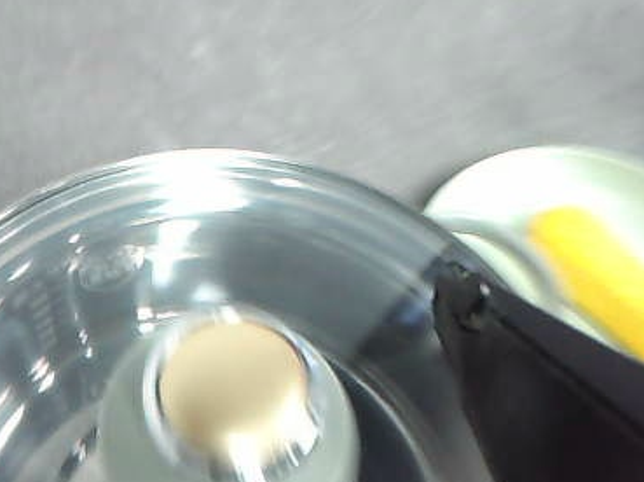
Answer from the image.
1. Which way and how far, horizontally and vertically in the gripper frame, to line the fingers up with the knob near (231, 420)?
right: 4 mm, down: 64 mm
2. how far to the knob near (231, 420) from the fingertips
78 mm
